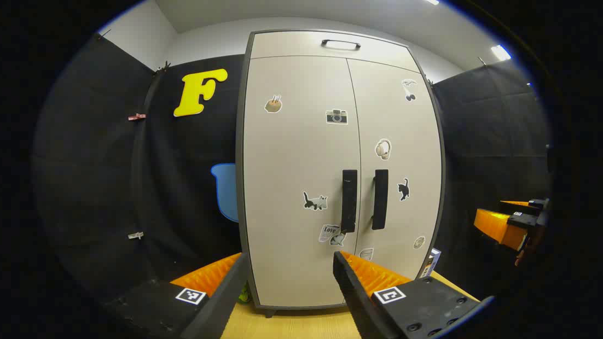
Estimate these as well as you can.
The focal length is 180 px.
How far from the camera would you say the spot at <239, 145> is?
roughly 14.0 inches
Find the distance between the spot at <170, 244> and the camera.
roughly 26.3 inches
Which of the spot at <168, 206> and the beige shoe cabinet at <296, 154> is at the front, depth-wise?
the beige shoe cabinet at <296, 154>
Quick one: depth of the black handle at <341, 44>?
roughly 14.4 inches
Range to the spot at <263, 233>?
roughly 14.1 inches
